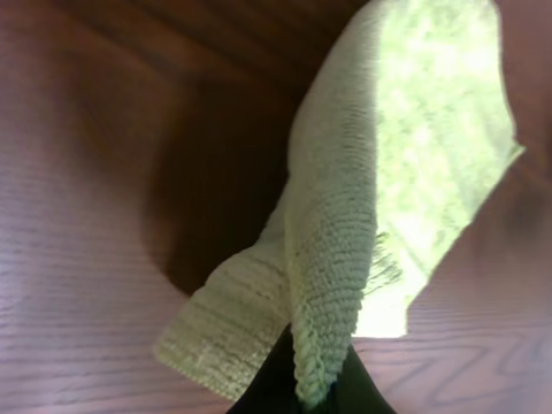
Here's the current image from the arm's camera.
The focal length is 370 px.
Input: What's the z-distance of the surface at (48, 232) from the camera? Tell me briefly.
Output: The camera is separated from the surface at (48, 232) by 165 millimetres.
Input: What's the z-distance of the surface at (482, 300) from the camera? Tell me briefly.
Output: The camera is separated from the surface at (482, 300) by 378 millimetres.
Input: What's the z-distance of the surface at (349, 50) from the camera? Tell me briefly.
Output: The camera is separated from the surface at (349, 50) by 157 millimetres.
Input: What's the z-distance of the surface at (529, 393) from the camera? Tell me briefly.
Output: The camera is separated from the surface at (529, 393) by 521 millimetres.
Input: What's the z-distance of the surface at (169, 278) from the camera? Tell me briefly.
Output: The camera is separated from the surface at (169, 278) by 197 millimetres.
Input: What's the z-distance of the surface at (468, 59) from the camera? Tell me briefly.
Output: The camera is separated from the surface at (468, 59) by 253 millimetres.
